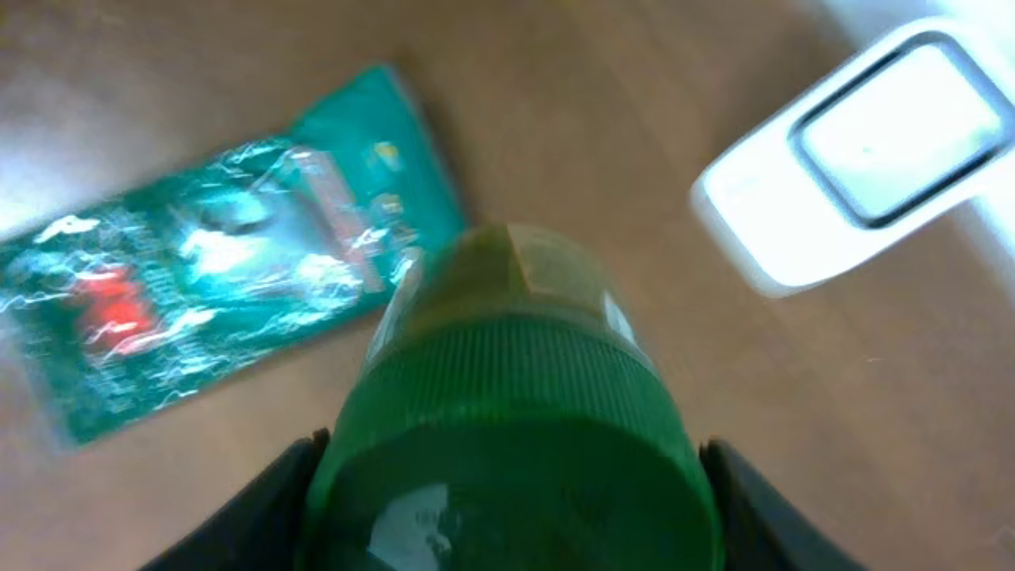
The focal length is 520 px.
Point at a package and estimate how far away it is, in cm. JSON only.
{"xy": [164, 286], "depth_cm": 33.0}
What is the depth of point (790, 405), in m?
0.323
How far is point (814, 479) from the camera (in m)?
0.317
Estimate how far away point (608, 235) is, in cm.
34.1
